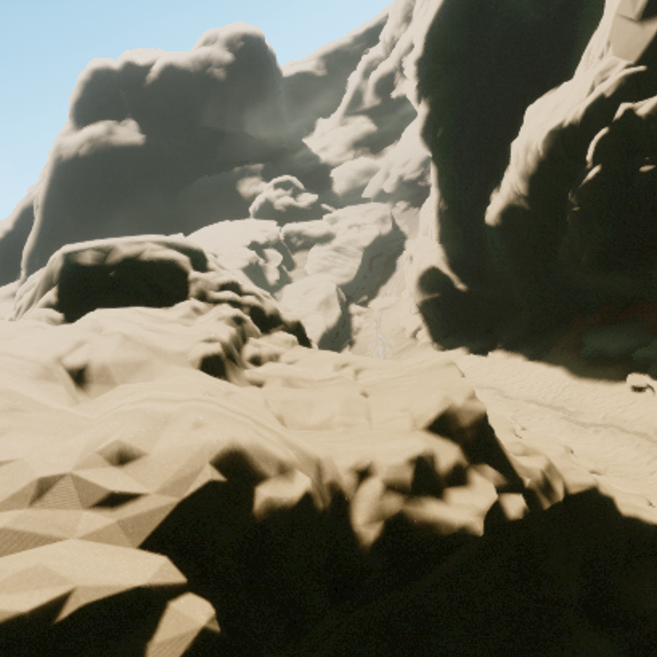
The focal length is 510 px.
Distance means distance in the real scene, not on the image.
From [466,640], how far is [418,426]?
160 inches

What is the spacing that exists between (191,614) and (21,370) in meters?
4.17

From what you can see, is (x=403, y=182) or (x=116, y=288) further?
(x=403, y=182)

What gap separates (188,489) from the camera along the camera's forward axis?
15.9 feet

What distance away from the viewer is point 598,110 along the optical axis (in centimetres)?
2020

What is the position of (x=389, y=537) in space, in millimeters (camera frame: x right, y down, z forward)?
(816, 2845, 6720)

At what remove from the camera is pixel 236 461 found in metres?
5.24

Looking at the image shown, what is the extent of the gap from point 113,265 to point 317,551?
809 centimetres

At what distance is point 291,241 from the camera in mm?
56301

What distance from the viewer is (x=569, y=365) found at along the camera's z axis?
25285 millimetres

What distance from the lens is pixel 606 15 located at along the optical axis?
2143cm

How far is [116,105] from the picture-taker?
81180mm

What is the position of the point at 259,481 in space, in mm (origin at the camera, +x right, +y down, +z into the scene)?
(-740, 1632, 5270)

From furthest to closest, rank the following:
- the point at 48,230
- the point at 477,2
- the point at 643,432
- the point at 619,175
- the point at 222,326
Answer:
1. the point at 48,230
2. the point at 477,2
3. the point at 619,175
4. the point at 643,432
5. the point at 222,326

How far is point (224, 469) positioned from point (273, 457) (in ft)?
2.35

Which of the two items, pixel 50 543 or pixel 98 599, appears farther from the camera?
pixel 50 543

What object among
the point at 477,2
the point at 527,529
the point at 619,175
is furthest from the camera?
the point at 477,2

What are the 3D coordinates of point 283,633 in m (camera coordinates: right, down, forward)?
(-0.50, 3.37, 5.30)

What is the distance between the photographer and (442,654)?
864cm

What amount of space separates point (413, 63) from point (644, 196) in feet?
63.0

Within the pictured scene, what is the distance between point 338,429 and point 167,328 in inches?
147

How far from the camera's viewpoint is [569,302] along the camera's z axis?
28025 mm
